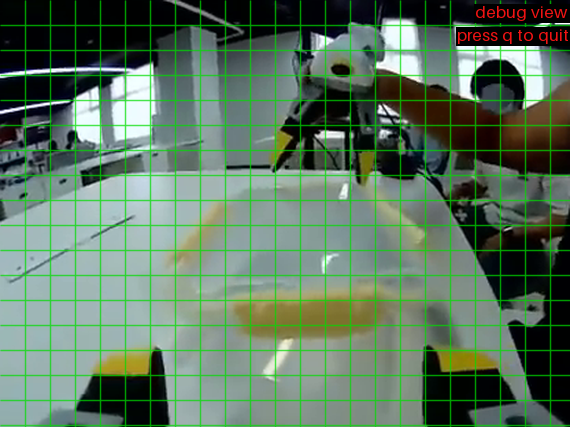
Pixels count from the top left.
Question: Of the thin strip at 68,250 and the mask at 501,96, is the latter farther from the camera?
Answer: yes

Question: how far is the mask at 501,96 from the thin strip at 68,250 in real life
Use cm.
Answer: 119.5 centimeters

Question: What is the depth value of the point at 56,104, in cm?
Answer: 532.7 centimeters

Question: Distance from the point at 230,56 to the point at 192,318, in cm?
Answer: 548.0 centimeters

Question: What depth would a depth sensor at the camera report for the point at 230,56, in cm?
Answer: 472.8 centimeters

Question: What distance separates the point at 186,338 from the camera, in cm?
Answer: 20.3 centimeters

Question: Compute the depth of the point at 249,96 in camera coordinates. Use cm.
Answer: 484.6 centimeters

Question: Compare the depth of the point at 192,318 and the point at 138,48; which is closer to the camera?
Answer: the point at 192,318

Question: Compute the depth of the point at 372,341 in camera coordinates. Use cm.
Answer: 18.9 centimeters

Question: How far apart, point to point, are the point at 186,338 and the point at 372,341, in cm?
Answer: 14.1 centimeters

